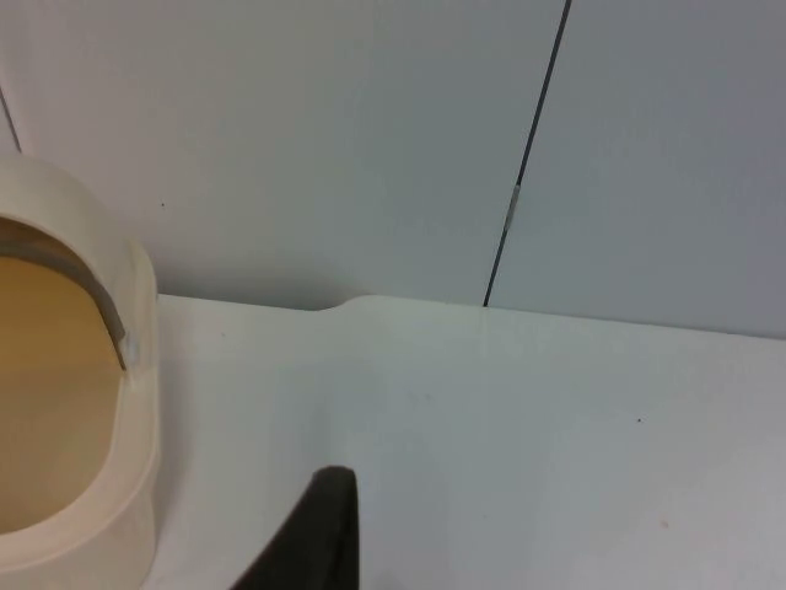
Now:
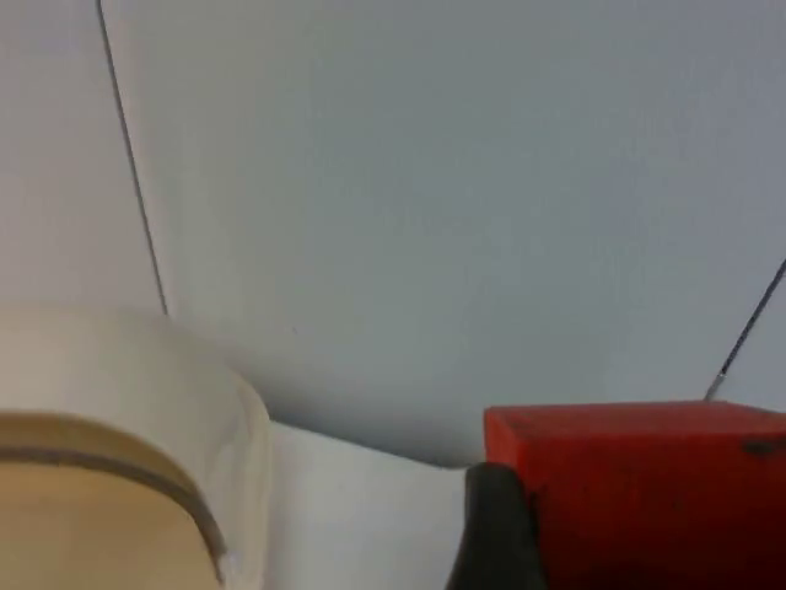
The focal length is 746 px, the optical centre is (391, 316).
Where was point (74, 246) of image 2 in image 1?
out of view
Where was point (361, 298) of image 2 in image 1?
[220, 169]
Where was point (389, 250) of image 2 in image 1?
[237, 118]
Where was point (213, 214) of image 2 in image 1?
[74, 104]
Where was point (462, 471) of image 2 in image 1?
[330, 317]
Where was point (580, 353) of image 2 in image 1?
[408, 192]
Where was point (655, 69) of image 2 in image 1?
out of view
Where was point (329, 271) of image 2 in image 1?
[188, 146]
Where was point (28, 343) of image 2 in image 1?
out of view
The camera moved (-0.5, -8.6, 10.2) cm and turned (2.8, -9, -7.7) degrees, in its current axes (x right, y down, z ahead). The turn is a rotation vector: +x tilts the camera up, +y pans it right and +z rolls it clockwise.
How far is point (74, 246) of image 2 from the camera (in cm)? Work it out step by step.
Same point in image 1: out of view, so can't triangulate
Estimated depth: about 56.5 cm
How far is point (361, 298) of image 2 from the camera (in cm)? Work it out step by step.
Same point in image 1: (220, 169)
Lens distortion: small
Without the rotation = (220, 169) rotated by (-2.8, 9, 7.7) degrees = (359, 196)
Disparity in y = 196 - 298 = -102 px
Pixels from centre = 196 - 316 = -120 px
Depth = (focal length * move down - pixels from centre * move ahead) / disparity = (746 * (-8.6) - (-120) * 10.2) / (-102) = (-6415.6 - (-1224)) / (-102) = -5191.6 / (-102) = 50.9 cm
